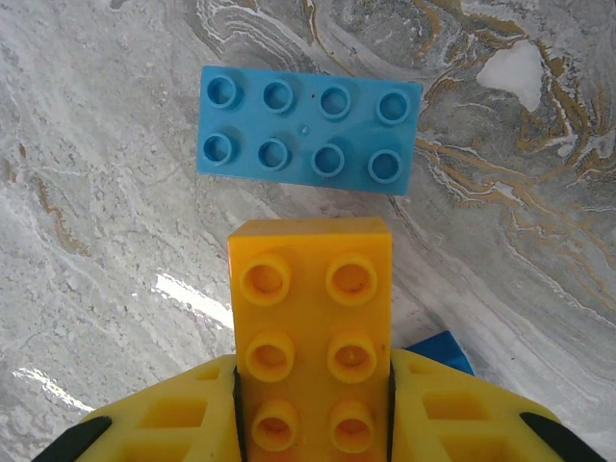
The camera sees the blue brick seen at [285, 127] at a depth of 10.8 cm.
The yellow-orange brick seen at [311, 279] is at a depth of 7.5 cm.
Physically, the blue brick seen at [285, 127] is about 6.2 cm in length.
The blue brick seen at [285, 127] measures 3.1 cm across.
